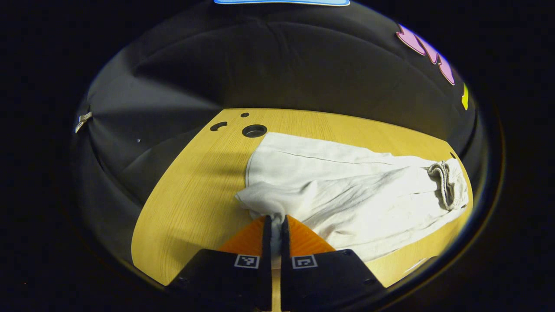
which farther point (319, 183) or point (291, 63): point (291, 63)
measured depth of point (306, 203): 14.8 cm
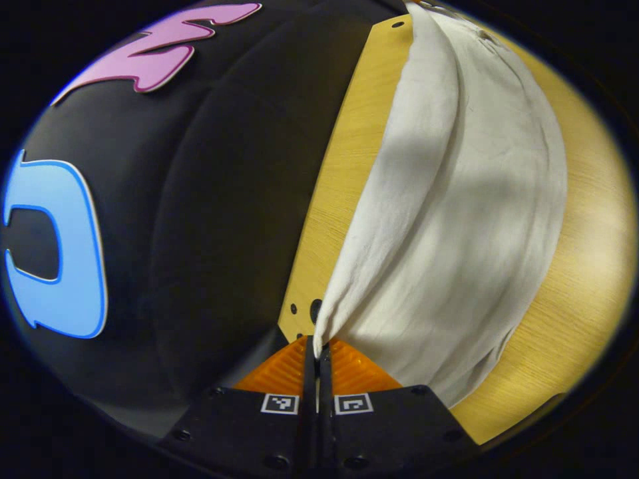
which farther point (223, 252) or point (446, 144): point (223, 252)
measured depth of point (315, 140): 35.0 cm
